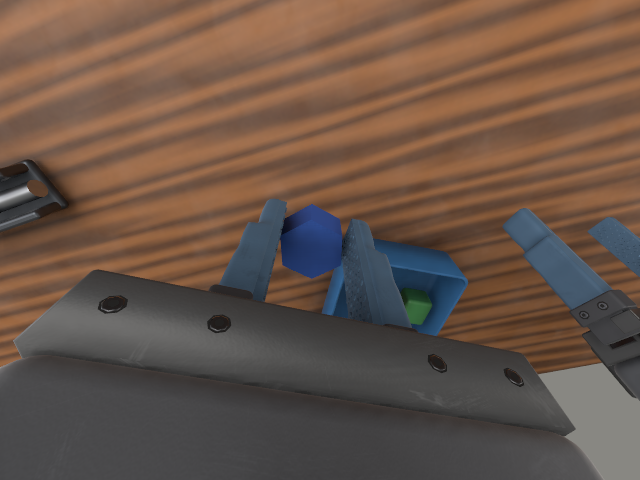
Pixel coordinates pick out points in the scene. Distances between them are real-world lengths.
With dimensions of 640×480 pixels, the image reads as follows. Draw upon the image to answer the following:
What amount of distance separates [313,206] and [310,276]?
0.038 m

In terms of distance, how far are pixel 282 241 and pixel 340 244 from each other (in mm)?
30

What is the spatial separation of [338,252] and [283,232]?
0.030 m

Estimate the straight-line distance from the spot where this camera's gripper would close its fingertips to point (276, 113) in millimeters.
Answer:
131

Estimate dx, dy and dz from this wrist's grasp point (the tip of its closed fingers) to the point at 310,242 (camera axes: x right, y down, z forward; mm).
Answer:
(-2, 10, -14)

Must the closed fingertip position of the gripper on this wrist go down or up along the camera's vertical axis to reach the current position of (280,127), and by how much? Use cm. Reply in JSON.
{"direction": "up", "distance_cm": 8.9}

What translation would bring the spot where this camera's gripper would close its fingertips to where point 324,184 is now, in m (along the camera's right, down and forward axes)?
(0.007, -0.045, 0.110)

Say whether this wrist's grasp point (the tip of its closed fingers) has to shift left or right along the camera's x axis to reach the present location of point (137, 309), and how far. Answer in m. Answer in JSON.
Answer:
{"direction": "left", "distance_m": 0.034}

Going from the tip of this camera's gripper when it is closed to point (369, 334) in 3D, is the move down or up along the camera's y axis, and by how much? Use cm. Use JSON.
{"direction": "down", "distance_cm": 3.1}

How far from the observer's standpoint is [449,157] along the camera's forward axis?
9.82 inches

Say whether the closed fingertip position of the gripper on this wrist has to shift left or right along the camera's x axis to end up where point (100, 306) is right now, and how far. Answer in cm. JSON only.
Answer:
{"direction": "left", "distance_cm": 4.0}

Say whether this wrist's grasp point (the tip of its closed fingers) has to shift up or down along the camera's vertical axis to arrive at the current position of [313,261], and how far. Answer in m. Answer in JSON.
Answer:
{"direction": "down", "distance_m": 0.020}

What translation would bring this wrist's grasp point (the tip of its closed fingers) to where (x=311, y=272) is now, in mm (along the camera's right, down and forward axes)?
(-2, 26, -4)

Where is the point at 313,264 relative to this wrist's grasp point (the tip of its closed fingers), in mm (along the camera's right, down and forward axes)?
(-1, 21, -7)

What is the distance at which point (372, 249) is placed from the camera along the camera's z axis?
0.125 metres

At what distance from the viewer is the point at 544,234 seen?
7.39 inches

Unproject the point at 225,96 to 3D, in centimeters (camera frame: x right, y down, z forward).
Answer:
(-7.8, -11.8, 22.5)

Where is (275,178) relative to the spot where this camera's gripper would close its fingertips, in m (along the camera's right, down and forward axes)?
(-0.040, -0.050, 0.107)

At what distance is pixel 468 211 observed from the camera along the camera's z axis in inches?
10.87

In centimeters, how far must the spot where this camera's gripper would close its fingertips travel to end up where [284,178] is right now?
12.2
